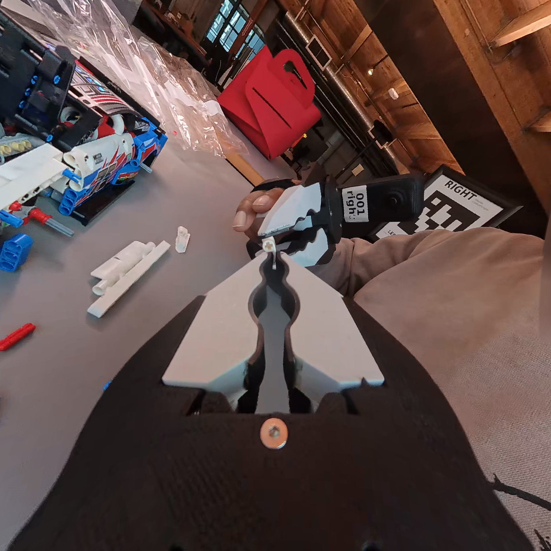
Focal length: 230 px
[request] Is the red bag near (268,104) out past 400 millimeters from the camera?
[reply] Yes.
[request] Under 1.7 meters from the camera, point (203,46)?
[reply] No.
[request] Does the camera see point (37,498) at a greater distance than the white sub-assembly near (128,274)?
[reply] No.
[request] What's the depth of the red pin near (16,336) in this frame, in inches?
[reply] 4.4 inches.
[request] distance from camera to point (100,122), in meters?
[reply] 0.170 meters.
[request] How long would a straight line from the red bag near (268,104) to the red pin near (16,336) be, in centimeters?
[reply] 98.5 centimeters.
